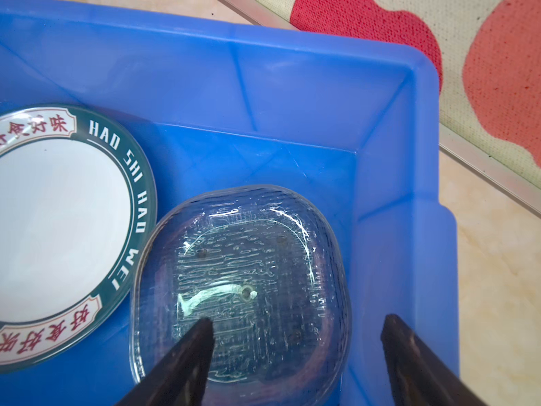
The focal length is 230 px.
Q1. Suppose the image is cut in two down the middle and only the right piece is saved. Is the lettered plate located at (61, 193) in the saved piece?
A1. No.

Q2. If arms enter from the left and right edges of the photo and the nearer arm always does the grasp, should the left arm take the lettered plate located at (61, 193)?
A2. Yes.

